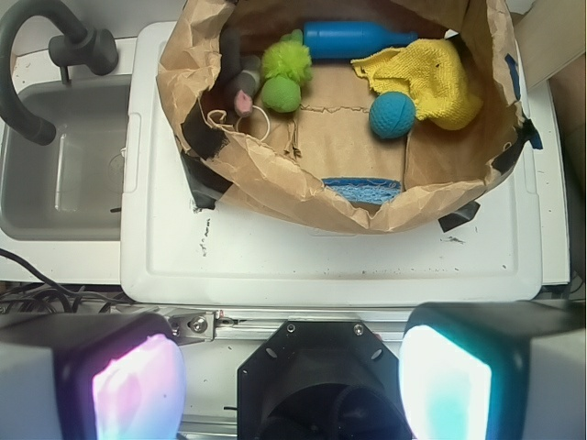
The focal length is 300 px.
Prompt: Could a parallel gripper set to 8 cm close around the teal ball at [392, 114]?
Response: Yes

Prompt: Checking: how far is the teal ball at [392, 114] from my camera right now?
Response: 25.2 cm.

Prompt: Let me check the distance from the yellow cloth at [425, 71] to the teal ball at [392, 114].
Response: Looks like 5.9 cm.

